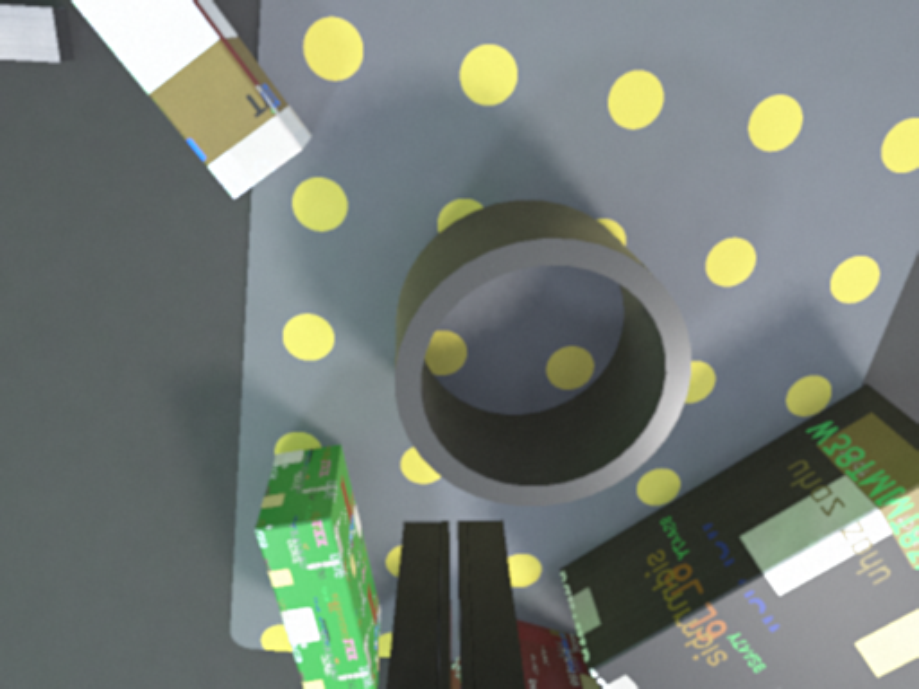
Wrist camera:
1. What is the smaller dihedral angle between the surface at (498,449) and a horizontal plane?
90 degrees
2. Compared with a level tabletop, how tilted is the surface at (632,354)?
90 degrees
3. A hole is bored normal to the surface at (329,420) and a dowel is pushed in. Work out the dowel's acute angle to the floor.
90 degrees
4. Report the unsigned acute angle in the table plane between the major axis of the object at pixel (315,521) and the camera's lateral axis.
82 degrees
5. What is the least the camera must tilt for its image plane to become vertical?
66 degrees
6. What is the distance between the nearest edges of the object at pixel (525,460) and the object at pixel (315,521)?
3.8 centimeters
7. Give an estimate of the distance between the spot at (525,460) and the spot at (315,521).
7.4 centimeters
